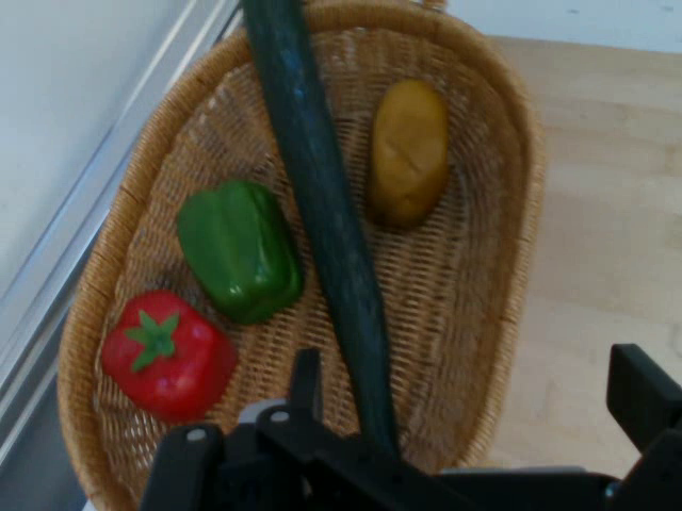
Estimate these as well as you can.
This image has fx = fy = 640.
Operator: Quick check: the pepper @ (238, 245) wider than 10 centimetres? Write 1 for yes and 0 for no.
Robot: 0
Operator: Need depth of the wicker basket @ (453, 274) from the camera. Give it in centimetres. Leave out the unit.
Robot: 41.0
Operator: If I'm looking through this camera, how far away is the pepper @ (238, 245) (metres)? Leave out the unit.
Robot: 0.396
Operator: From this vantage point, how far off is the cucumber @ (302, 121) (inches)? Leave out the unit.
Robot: 15.6
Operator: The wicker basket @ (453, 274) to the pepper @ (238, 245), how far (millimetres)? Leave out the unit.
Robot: 137
